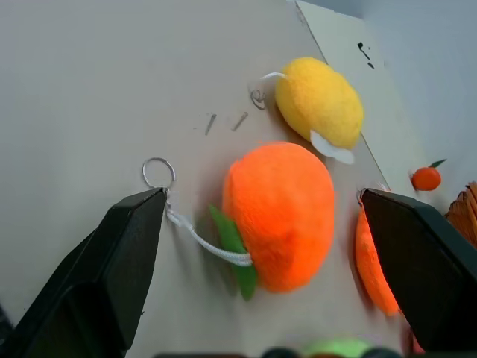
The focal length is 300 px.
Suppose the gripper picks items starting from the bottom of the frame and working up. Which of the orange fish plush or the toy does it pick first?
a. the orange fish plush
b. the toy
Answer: a
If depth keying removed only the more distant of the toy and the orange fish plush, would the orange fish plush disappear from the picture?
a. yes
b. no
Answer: b
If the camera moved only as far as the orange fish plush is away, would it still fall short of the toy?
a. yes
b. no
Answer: a
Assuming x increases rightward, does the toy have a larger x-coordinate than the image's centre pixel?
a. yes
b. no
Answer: a
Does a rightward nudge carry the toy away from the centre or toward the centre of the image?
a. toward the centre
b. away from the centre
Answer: b
